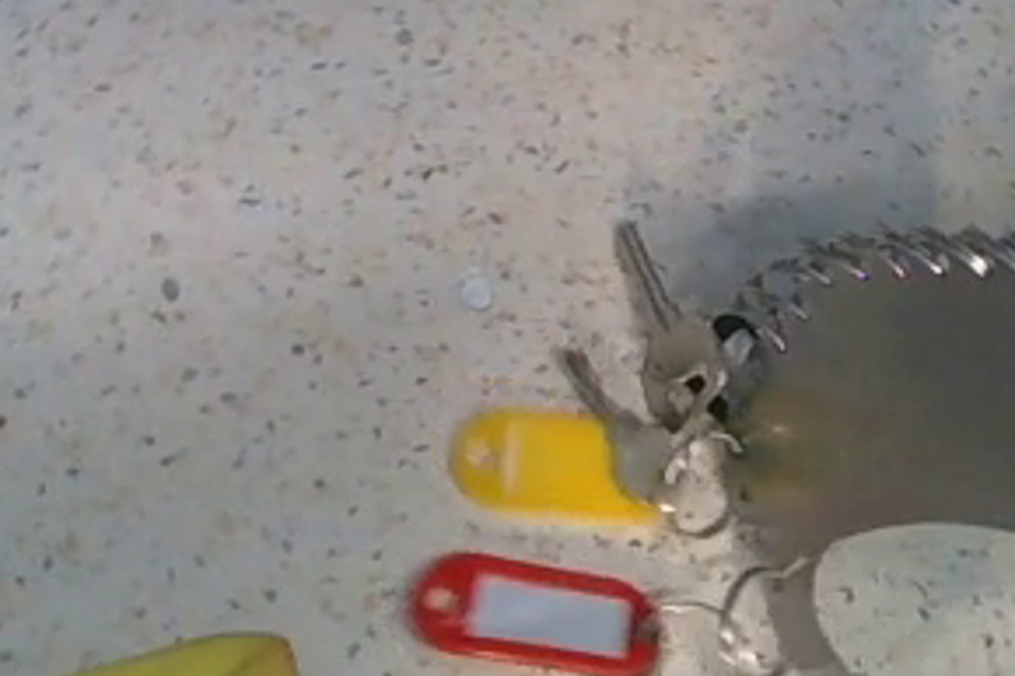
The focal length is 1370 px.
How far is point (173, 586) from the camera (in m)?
0.26
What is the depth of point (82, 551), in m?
0.25
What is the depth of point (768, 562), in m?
0.28
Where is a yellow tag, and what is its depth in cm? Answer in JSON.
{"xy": [551, 464], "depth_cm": 28.5}
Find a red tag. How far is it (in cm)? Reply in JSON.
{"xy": [530, 614], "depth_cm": 26.8}
